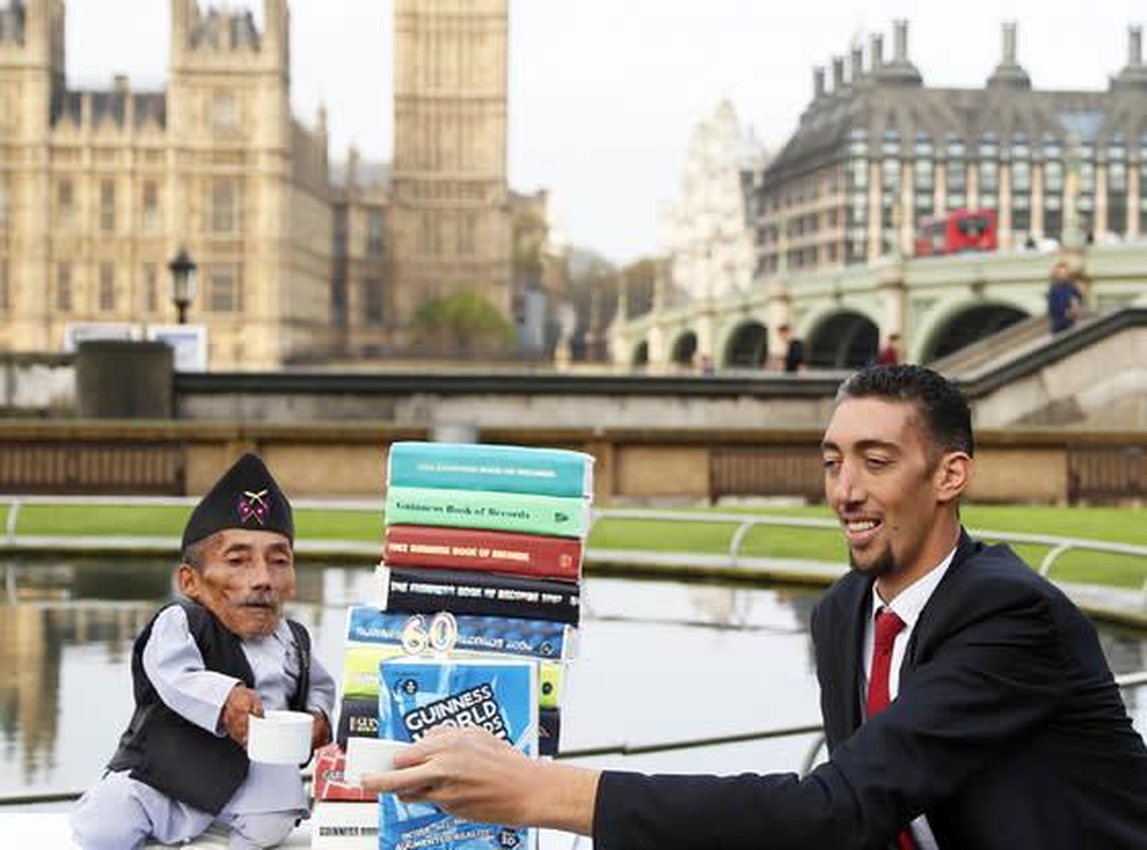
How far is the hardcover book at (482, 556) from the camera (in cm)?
266.8
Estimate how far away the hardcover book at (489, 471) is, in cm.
268.2
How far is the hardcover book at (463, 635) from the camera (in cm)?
263.7
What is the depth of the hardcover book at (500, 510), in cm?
267.6
